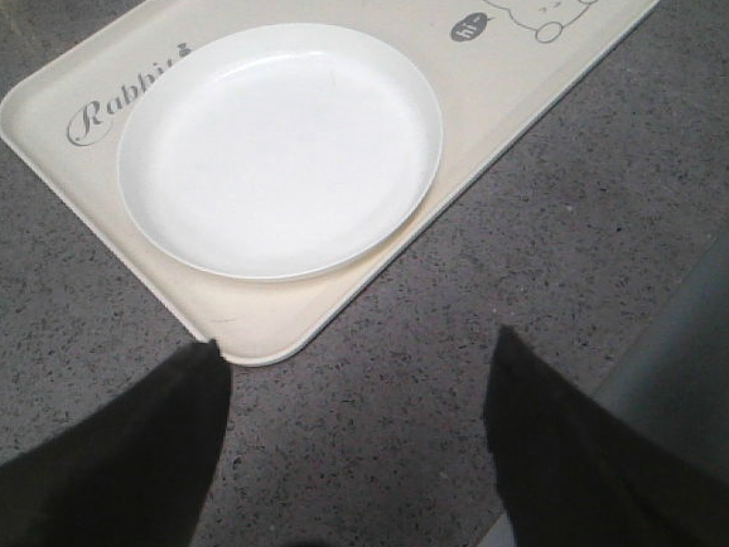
Q: Depth of pixel [349, 361] from the viewer? Measure in cm. No need to be exact. Format: JSON
A: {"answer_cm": 30}
Q: Which object lies further away from the lens, pixel [622, 238] or pixel [280, 82]? Format: JSON
A: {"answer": "pixel [280, 82]"}
Q: Need to know how much deeper pixel [288, 18] is than pixel [351, 190]. Measure in cm. No need to be exact. Format: JSON
A: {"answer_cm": 8}
Q: what depth is pixel [583, 146] at
Measure in cm. No need to be exact. Format: JSON
A: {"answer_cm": 35}
Q: Distance of pixel [129, 161] from the lens? Measure in cm. No need to be exact. Format: JSON
A: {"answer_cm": 35}
